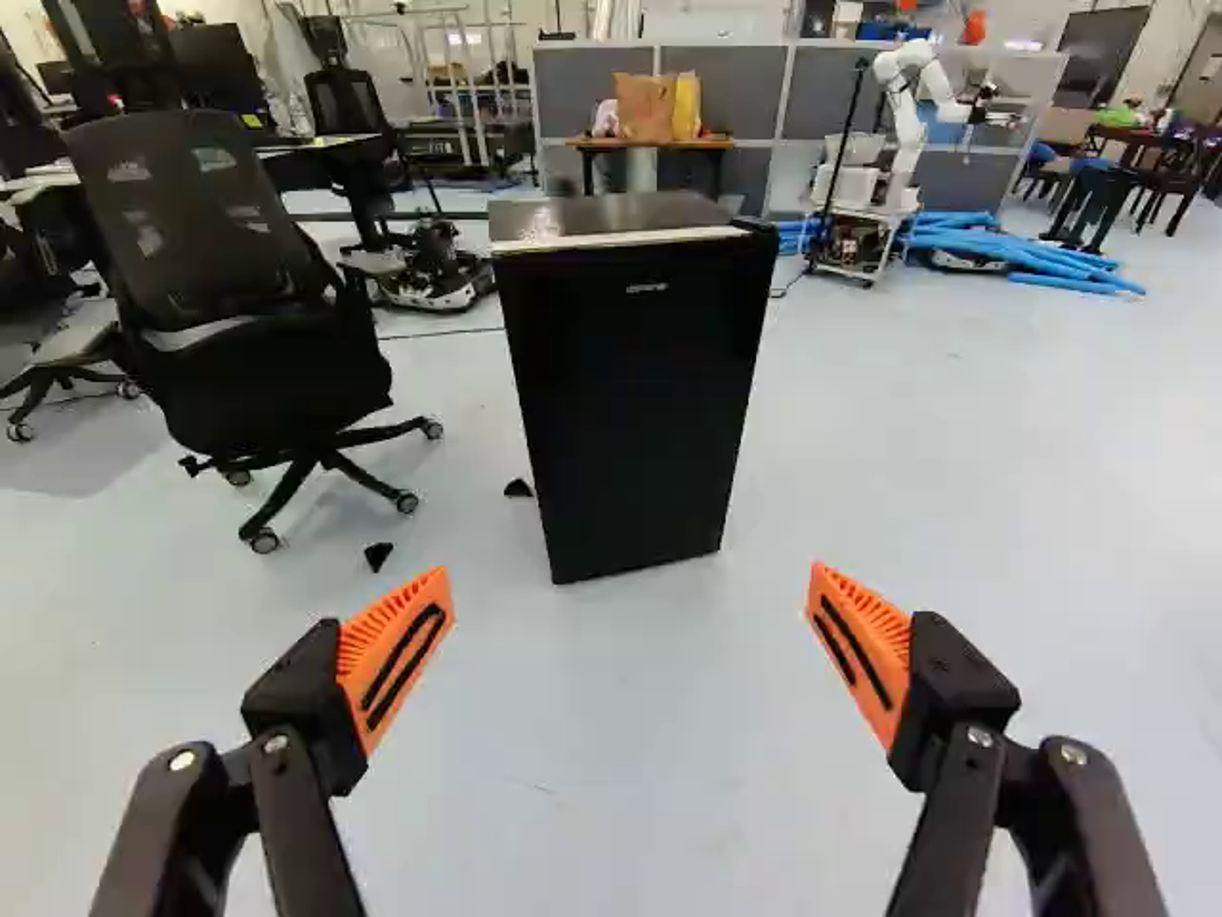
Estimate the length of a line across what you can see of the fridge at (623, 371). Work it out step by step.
Physical size ≈ 44.7 cm
Opposite edges: (517, 390), (758, 348)
Size in pixels = √((758 − 517)² + (390 − 348)²) = 245 px
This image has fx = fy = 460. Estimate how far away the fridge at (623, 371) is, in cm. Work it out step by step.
Distance = focal length × physical size / size in pixels = 460 × 44.7 / 245 = 83.9 cm
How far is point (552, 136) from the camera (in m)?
3.166
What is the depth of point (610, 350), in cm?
77.9
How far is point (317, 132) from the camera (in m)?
2.236
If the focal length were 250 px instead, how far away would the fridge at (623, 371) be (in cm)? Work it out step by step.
Distance = focal length × physical size / size in pixels = 250 × 44.7 / 245 = 45.6 cm
